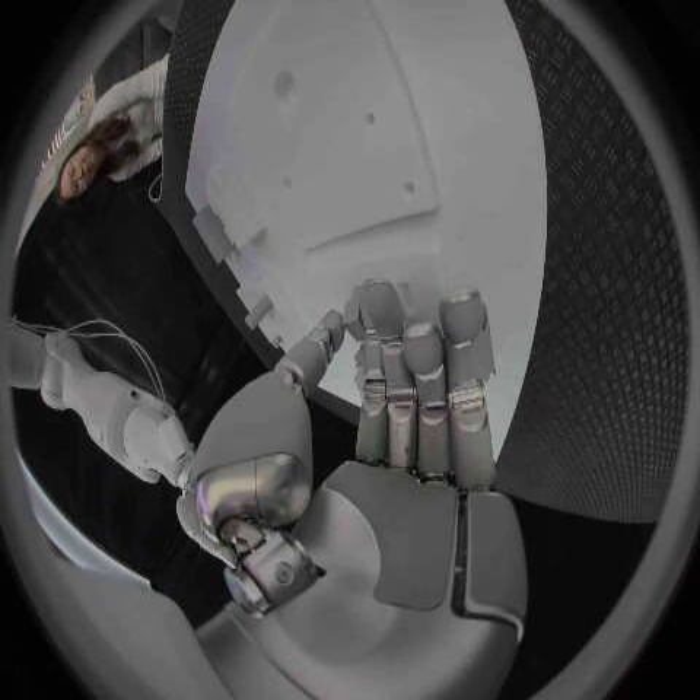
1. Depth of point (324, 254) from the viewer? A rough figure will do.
The depth at point (324, 254) is 15cm.
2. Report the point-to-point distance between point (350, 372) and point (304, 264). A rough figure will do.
Measured in 3D, the distance from point (350, 372) to point (304, 264) is 13cm.
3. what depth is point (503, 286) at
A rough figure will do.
Relative to the camera, point (503, 286) sits at a depth of 8cm.
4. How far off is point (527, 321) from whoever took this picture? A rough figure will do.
The distance between the lens and point (527, 321) is 8cm.
